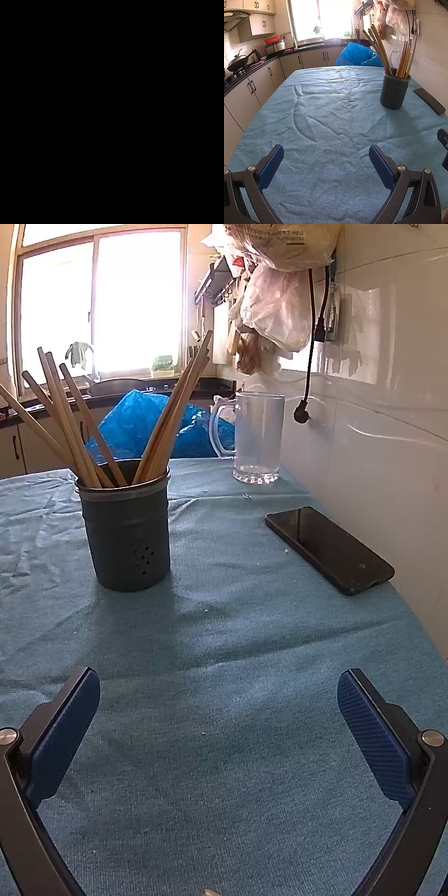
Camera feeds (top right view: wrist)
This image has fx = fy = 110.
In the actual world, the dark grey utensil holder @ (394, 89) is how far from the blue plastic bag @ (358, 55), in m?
Approx. 0.678 meters.
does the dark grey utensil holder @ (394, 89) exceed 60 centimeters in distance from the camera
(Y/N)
N.
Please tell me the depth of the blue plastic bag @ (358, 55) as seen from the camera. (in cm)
Approx. 77.7 centimeters.
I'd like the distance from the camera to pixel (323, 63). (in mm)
Approx. 1435 millimeters.
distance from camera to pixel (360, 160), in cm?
Approx. 17.4 centimeters.
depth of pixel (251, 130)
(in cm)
Approx. 22.9 centimeters.
